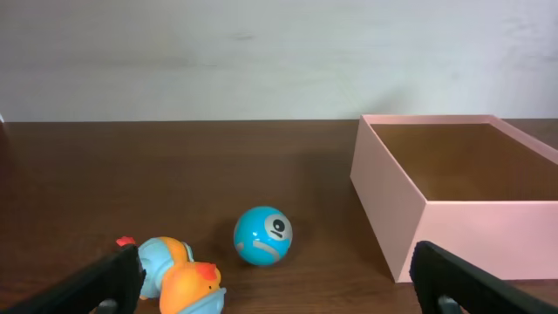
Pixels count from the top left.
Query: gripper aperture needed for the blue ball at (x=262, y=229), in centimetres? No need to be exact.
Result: I'd say 6 centimetres.
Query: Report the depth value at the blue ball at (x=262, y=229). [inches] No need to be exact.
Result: I'd say 10 inches.
